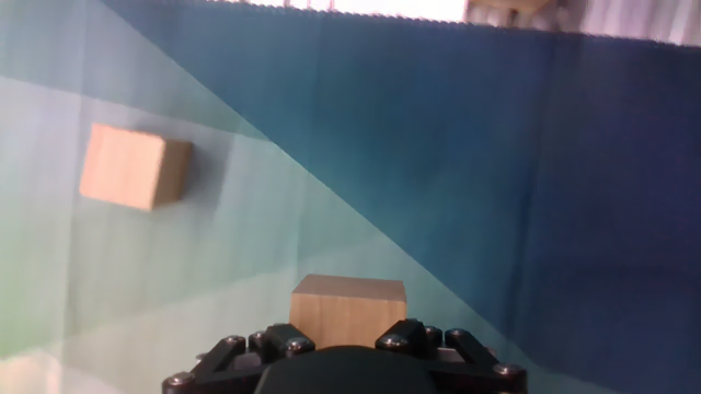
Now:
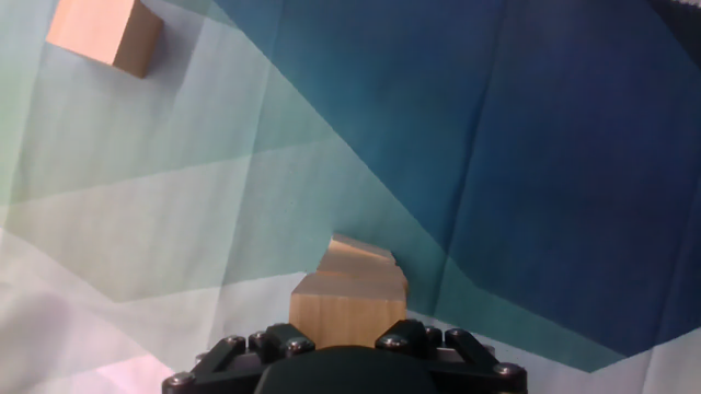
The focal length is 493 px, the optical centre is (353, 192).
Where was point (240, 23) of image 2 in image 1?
[269, 133]
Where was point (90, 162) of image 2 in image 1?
[136, 290]
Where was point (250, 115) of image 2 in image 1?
[290, 225]
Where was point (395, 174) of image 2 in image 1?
[446, 267]
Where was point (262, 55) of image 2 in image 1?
[295, 163]
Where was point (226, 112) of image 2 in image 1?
[265, 224]
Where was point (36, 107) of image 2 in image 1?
[76, 242]
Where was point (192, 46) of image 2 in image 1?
[223, 162]
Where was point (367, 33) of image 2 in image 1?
[400, 127]
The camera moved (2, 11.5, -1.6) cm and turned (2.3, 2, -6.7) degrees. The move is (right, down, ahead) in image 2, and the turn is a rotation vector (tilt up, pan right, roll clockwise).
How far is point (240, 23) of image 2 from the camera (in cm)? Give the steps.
Match in image 1: (269, 133)
Lens distortion: small
Corrected for the turn = (269, 133) rotated by (-2.3, -2, 6.7) degrees = (258, 142)
Disparity in y = 142 − 23 = 119 px
Pixels from centre = 142 − 192 = -50 px
Depth = (focal length × move down − pixels from centre × move ahead) ÷ disparity = (493 × 11.5 − (-50) × (-1.6)) ÷ 119 = (5669.5 − 80) ÷ 119 = 5589.5 ÷ 119 = 47.0 cm
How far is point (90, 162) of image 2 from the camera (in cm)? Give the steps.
Match in image 1: (136, 290)
Lens distortion: small
Corrected for the turn = (136, 290) rotated by (-2.3, -2, 6.7) degrees = (102, 285)
Disparity in y = 285 − 162 = 123 px
Pixels from centre = 285 − 192 = 93 px
Depth = (focal length × move down − pixels from centre × move ahead) ÷ disparity = (493 × 11.5 − 93 × (-1.6)) ÷ 123 = (5669.5 − (-148.8)) ÷ 123 = 5818.3 ÷ 123 = 47.3 cm
